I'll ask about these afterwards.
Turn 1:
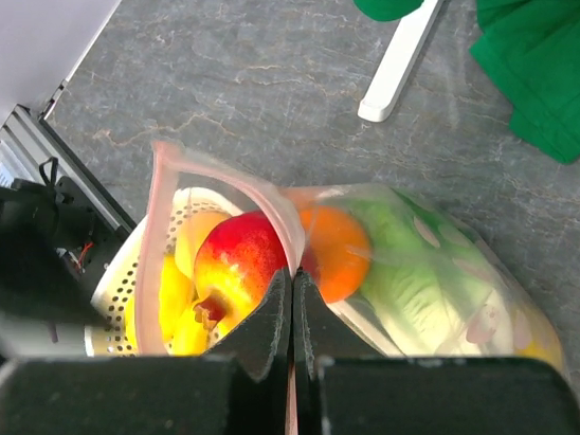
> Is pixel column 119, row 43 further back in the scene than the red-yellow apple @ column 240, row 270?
Yes
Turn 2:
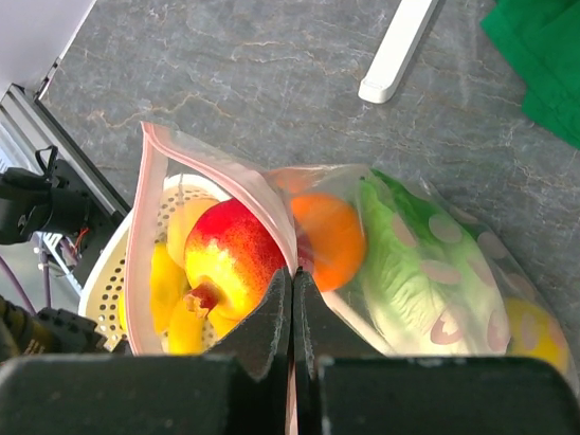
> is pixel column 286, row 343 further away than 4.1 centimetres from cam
Yes
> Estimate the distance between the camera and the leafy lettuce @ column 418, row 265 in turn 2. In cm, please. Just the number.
27.7
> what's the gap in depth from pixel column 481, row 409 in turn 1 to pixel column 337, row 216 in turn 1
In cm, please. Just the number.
24.7
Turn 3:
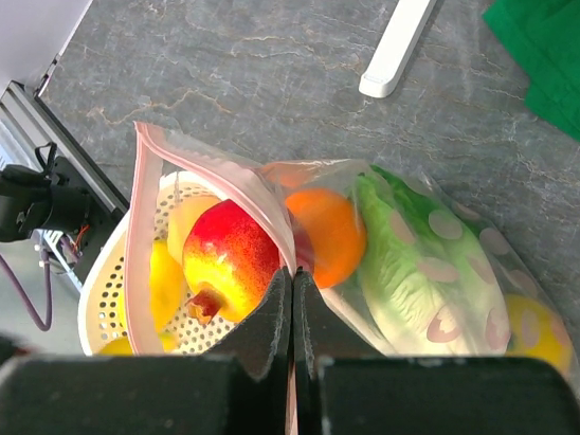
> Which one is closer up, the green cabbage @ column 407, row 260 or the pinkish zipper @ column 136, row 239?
pinkish zipper
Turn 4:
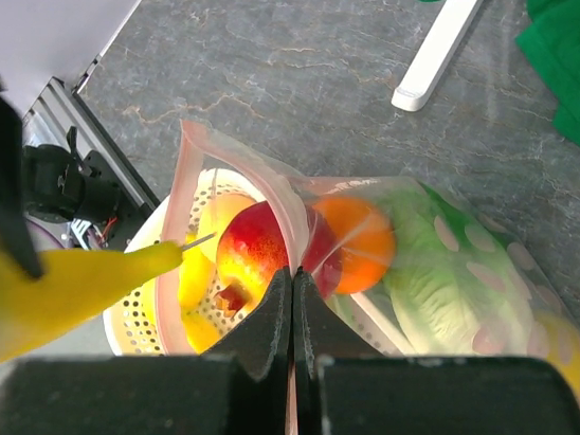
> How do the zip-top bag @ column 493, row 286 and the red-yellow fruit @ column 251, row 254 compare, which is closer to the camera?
red-yellow fruit
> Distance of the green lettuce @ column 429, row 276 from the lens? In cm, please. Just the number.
27.6
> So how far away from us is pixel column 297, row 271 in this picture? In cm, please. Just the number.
14.3
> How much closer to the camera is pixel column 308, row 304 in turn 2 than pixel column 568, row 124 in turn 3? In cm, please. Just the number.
23.3
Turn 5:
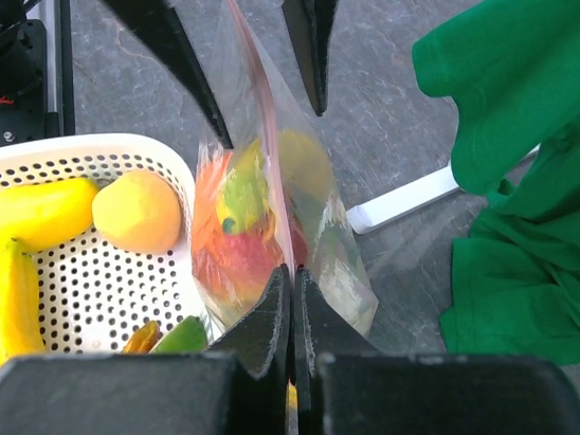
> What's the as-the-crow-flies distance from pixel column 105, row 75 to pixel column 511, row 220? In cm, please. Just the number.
51.9
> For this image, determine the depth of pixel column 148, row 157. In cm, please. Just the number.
41.1
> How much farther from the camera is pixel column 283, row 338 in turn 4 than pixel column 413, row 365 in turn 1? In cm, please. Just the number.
5.5
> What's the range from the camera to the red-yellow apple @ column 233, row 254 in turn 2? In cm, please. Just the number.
22.0
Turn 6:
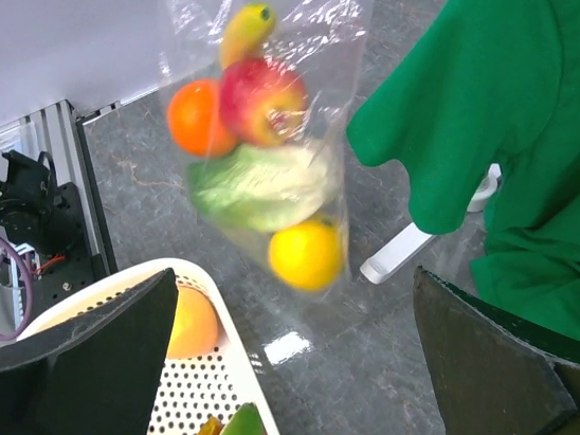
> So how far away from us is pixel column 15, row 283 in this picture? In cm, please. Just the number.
59.0
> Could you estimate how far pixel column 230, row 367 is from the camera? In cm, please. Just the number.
47.3
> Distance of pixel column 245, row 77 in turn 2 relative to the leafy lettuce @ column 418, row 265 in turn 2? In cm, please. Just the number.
34.4
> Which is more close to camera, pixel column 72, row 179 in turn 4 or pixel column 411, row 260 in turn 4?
pixel column 411, row 260 in turn 4
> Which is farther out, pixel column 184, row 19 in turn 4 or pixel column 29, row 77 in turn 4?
pixel column 29, row 77 in turn 4
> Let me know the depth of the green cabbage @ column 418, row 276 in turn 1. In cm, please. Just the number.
27.9
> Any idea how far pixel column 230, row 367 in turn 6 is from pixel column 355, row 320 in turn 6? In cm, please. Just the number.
15.4
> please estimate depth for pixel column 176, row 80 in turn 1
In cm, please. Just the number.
60.2
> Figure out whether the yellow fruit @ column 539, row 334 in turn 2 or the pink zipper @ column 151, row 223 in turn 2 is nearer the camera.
pink zipper
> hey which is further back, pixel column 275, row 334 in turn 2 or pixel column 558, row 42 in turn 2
pixel column 558, row 42 in turn 2
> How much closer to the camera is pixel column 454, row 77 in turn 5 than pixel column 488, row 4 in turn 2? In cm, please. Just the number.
14.8
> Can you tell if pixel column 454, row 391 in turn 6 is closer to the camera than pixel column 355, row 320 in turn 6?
Yes
